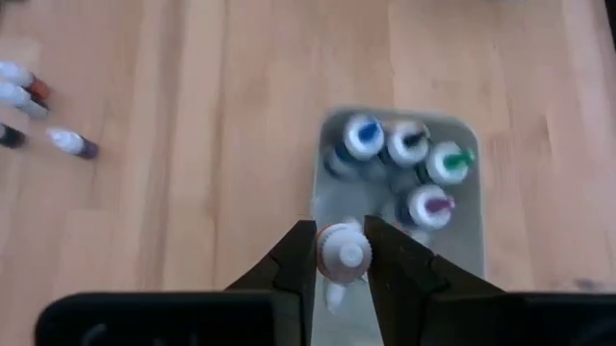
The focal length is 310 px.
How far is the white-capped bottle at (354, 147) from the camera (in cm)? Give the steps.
True size ≈ 2.7 cm
Edges: (341, 138), (370, 158)
Apparent size = √((370 - 341)² + (158 - 138)²) = 35 px
Depth = focal length · true size / apparent size = 310 · 2.7 / 35 = 23.9 cm
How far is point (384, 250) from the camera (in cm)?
8.1
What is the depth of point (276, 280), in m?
0.062
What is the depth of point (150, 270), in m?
0.290
